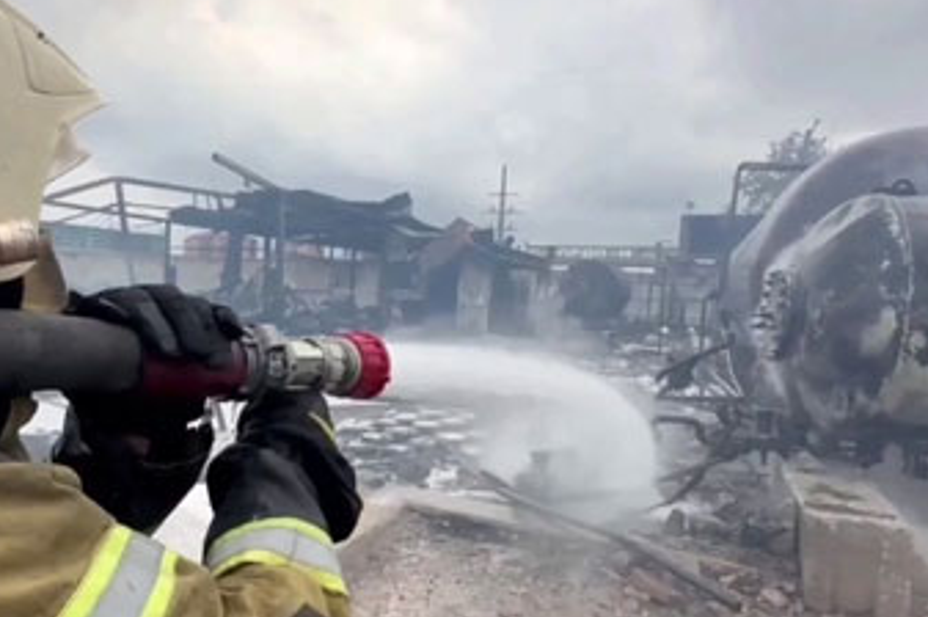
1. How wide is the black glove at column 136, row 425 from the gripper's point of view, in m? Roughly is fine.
Around 0.14 metres.
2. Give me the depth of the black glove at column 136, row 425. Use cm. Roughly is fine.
Around 89 centimetres.
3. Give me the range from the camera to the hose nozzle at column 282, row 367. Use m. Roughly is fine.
Around 0.90 metres.
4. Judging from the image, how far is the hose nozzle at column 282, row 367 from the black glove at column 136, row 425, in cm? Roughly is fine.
Around 15 centimetres.
